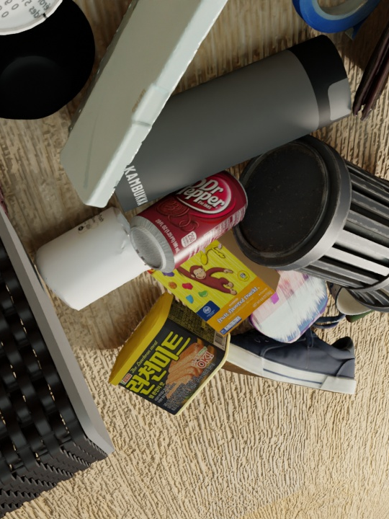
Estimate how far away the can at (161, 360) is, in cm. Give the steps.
Edge pixels: (198, 316), (139, 396)
Physical span across the view ≈ 12.6 cm
Span in pixels = √((198 - 139)² + (396 - 316)²) = 99 px
Focal length ≈ 660 px
Depth = focal length · physical span / span in pixels = 660 · 12.6 / 99 = 84.0 cm
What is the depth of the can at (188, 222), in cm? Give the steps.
Edge pixels: (137, 254), (238, 181)
Physical span across the view ≈ 12.3 cm
Span in pixels = √((238 - 137)² + (254 - 181)²) = 125 px
Depth = focal length · physical span / span in pixels = 660 · 12.3 / 125 = 64.9 cm
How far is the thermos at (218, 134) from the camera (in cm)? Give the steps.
Edge pixels: (115, 189), (350, 89)
Physical span across the view ≈ 24.2 cm
Span in pixels = √((350 - 115)² + (189 - 89)²) = 255 px
Depth = focal length · physical span / span in pixels = 660 · 24.2 / 255 = 62.6 cm
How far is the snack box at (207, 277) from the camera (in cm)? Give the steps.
Edge pixels: (151, 270), (227, 334)
Physical span across the view ≈ 11.2 cm
Span in pixels = √((227 - 151)² + (334 - 270)²) = 99 px
Depth = focal length · physical span / span in pixels = 660 · 11.2 / 99 = 74.7 cm
